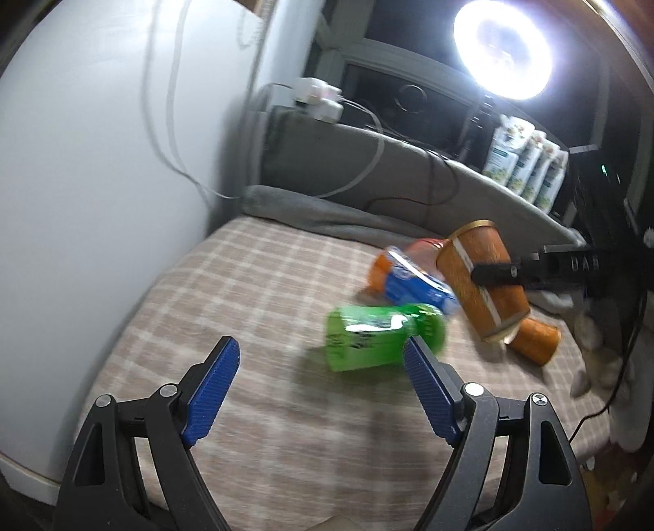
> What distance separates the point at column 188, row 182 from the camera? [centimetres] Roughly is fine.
Its depth is about 33 centimetres.
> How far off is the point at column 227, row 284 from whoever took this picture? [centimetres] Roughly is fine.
Around 29 centimetres.
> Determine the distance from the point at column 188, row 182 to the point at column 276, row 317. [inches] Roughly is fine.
They're about 10 inches apart.
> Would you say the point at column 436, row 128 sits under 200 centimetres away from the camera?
Yes.
